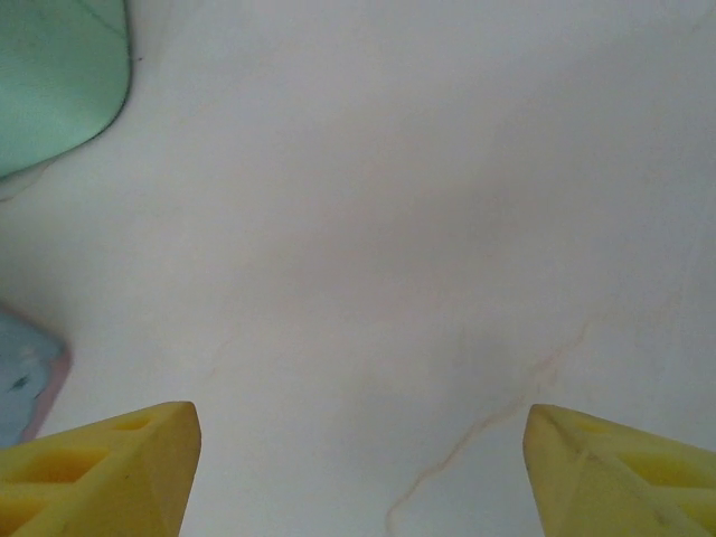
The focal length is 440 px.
the spot at pixel column 476, row 463 depth (centimetres): 16
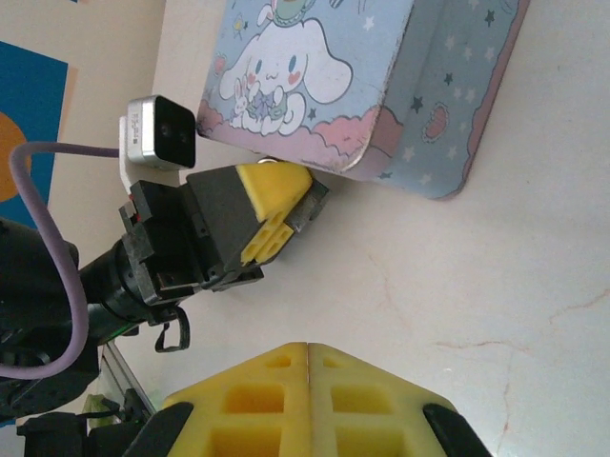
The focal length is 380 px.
the spot at pixel column 216, row 314 depth (centimetres): 38
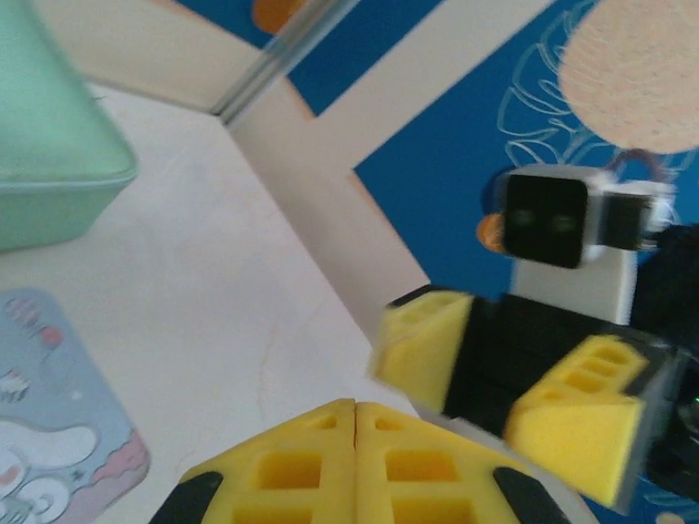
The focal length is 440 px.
the spot at pixel column 154, row 203 depth (centimetres): 50
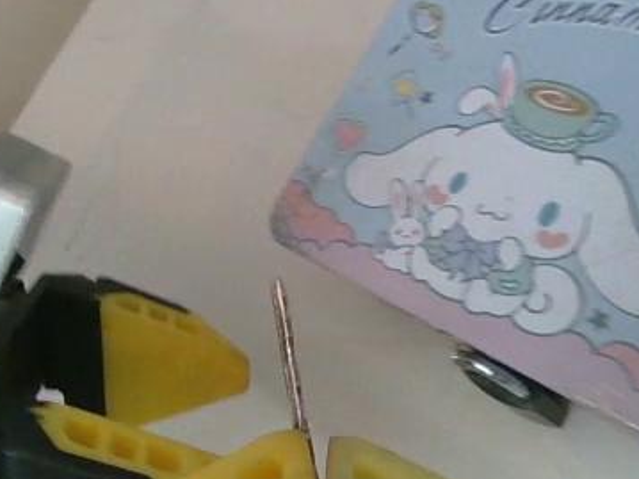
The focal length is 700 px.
the spot at pixel column 25, row 4 depth (centimetres): 68
